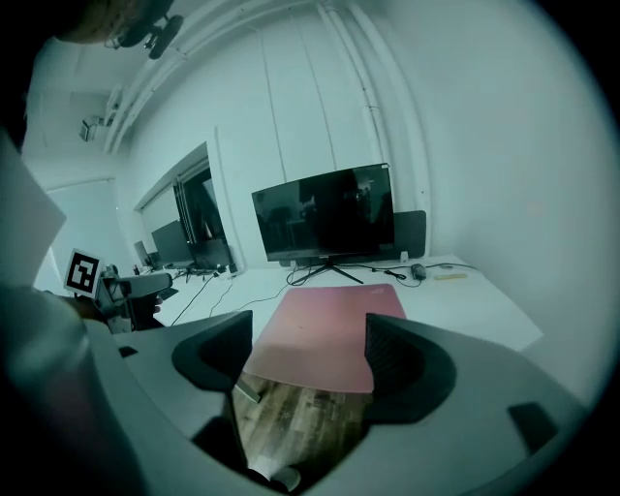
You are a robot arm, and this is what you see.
depth from camera for the surface at (380, 219)

55.1 centimetres

Distance from camera: which is greater, the surface at (338, 115) or the surface at (403, 280)?

the surface at (338, 115)

the depth at the surface at (214, 294)?

71.1 centimetres

Camera-wise, the surface at (387, 200) or the surface at (399, 259), which is closer?

the surface at (387, 200)

i need the depth for the surface at (189, 154)

94.0 centimetres

Estimate the distance that separates the surface at (338, 115) and the surface at (214, 294).

121.5 centimetres

Taking depth into account, what's the distance between the surface at (387, 200) and the surface at (189, 154)?

152.9 centimetres

